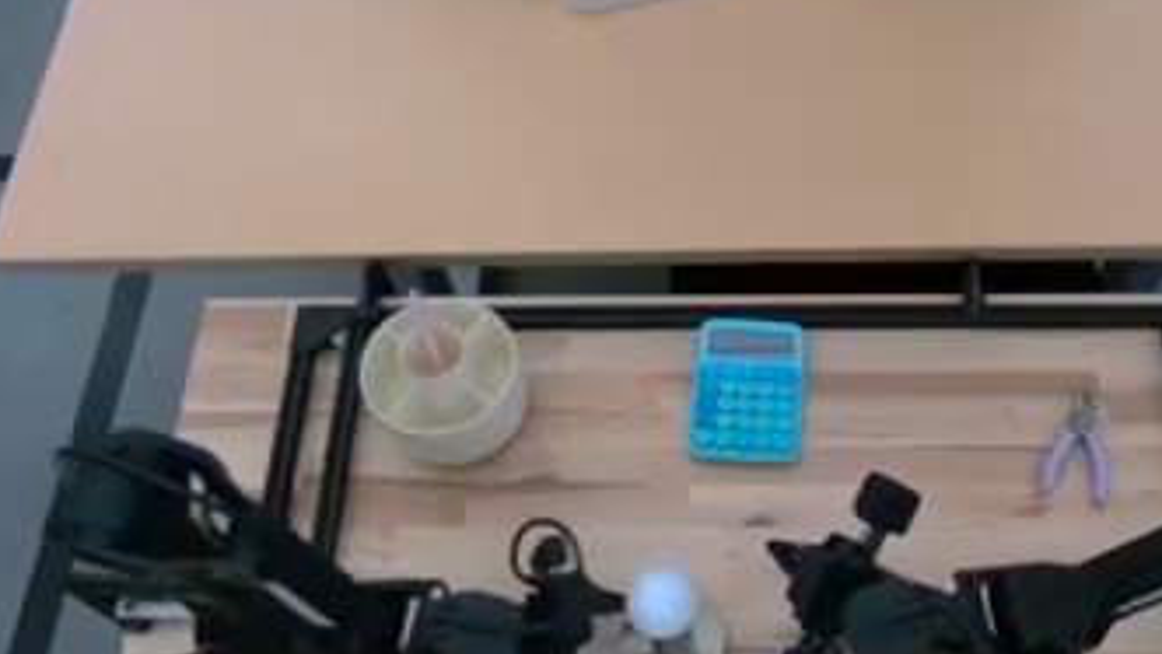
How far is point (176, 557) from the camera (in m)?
0.755
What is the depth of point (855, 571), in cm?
82.7
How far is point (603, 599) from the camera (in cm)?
99.2
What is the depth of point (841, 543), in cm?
88.6
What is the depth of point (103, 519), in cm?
66.6
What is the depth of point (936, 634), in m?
0.750
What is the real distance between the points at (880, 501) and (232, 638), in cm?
52.4
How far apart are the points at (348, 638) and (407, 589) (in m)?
0.065
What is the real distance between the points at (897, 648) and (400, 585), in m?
0.409
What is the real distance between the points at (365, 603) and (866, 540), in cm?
39.4
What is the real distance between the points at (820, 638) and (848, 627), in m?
0.036
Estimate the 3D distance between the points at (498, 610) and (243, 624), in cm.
21.2
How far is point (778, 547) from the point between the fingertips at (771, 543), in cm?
1.6
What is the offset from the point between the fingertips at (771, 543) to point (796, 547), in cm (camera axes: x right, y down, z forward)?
2.0, 0.1, -2.7
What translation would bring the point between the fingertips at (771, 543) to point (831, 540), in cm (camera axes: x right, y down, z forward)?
4.6, -0.7, -6.3
